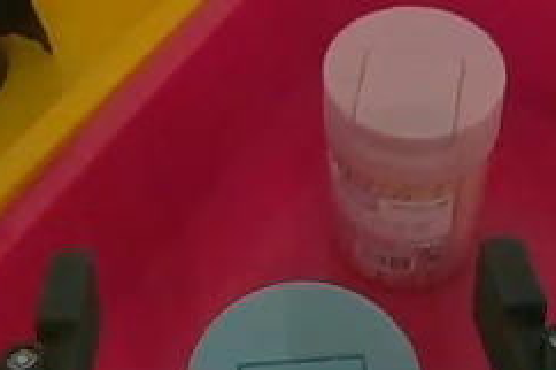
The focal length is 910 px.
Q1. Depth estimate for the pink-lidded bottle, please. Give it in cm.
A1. It's about 24.3 cm away.

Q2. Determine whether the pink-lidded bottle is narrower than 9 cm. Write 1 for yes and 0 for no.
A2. 1

